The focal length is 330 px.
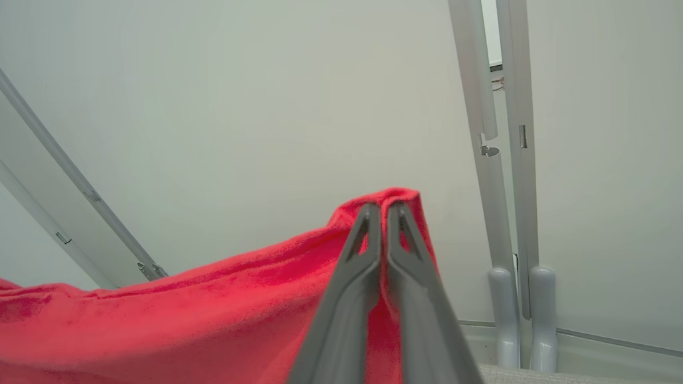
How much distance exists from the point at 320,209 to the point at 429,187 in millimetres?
233

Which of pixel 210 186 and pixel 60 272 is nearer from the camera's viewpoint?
pixel 210 186

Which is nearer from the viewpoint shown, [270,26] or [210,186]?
[270,26]

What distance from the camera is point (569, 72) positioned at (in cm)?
36.8

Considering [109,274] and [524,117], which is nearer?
[524,117]

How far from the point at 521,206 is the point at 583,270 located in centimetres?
16.7

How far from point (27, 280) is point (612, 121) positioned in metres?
1.187

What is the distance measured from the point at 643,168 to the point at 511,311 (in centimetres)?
33.8

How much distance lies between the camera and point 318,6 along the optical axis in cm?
44.9

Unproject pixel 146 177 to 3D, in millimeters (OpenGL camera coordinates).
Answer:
(-474, 37, -838)

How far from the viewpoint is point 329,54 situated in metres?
0.479

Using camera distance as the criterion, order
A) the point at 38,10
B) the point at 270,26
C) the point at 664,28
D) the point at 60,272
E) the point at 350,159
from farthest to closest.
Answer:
the point at 60,272 > the point at 38,10 > the point at 350,159 > the point at 270,26 > the point at 664,28

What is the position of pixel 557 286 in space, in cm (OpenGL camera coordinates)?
(38.9, -17.1, -55.8)

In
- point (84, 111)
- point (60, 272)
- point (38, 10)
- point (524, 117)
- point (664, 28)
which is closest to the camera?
point (664, 28)

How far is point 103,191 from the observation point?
953 millimetres

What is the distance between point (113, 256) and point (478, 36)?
1077 millimetres

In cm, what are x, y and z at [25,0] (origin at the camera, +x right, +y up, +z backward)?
(-61.8, 37.5, -64.9)

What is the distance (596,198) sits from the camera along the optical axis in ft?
1.443

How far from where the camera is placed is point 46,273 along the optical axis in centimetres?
83.0

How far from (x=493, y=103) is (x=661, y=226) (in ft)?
1.002

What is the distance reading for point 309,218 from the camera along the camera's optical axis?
0.697m

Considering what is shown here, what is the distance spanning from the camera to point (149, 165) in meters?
0.804

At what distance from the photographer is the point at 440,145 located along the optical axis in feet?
1.605
